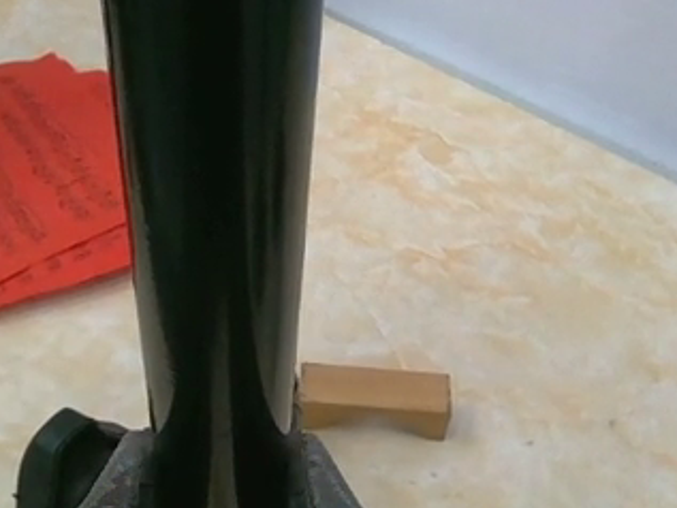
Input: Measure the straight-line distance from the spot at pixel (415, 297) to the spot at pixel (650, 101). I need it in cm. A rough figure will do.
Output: 24cm
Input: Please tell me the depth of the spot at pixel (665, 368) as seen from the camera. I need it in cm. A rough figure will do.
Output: 52cm
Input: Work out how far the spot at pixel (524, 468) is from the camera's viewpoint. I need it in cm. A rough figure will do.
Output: 46cm
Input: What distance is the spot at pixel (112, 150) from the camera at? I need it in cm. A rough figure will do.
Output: 60cm
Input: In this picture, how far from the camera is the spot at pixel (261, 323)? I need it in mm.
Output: 98mm
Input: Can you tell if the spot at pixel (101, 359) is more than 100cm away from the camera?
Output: no
